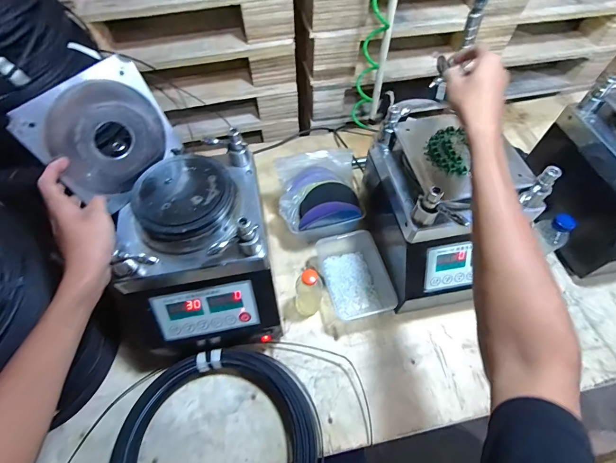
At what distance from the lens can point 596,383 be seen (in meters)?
0.58

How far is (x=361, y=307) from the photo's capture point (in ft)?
2.14

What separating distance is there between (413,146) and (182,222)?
0.38 metres

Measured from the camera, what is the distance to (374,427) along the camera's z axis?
21.32 inches

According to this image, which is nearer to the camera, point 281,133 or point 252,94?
point 252,94

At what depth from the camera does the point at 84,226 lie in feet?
1.17

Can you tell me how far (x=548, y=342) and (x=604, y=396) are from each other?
1392 mm

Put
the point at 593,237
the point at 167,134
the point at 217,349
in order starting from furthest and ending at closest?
the point at 593,237, the point at 217,349, the point at 167,134

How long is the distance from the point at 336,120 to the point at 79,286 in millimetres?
870

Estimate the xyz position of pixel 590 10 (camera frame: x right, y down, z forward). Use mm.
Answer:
(799, -625, 899)

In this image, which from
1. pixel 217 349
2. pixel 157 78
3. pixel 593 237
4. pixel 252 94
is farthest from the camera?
pixel 252 94

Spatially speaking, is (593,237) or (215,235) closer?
(215,235)

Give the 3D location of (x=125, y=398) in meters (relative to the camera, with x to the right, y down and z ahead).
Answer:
(-0.325, 0.297, 0.565)

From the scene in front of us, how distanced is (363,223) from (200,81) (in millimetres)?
604

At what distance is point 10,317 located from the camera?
1.217 ft

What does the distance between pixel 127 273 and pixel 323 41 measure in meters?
0.72

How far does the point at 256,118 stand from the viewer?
101.8cm

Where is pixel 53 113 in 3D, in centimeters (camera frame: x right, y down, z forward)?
(-31.1, -14.4, 38.8)

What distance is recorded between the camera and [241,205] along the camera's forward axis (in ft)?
1.61

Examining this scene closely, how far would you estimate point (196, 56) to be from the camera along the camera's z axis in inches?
31.59

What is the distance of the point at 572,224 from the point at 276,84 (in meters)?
0.78

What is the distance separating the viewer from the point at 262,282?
0.50m

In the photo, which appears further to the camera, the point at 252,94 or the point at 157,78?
the point at 252,94
